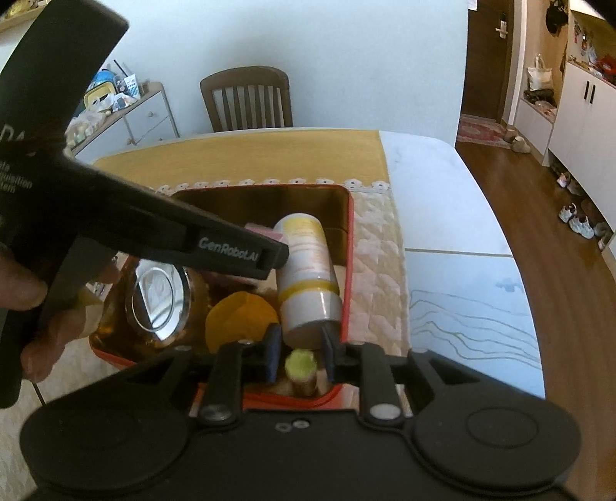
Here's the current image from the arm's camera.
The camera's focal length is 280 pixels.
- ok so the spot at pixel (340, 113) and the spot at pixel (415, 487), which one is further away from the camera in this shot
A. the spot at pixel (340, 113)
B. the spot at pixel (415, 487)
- A
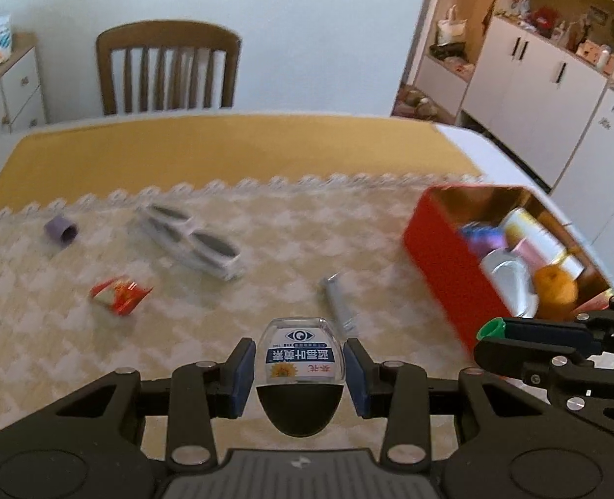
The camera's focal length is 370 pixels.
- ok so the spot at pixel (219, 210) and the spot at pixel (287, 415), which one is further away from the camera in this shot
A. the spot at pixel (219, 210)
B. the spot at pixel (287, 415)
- A
